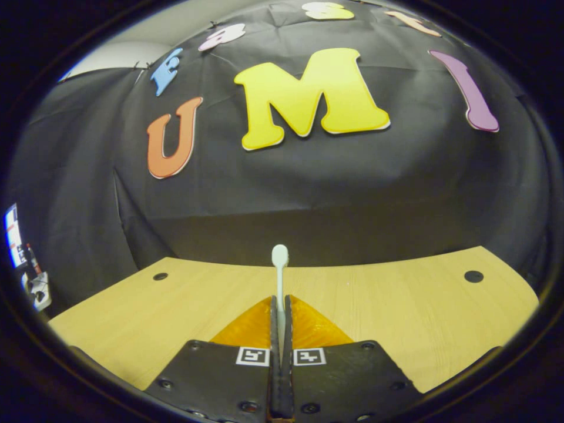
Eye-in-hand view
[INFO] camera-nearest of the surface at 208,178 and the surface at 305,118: The surface at 305,118
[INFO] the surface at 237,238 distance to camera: 53 cm
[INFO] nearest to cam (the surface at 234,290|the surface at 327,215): The surface at 234,290
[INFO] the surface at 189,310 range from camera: 28 cm
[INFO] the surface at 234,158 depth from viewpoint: 48 cm
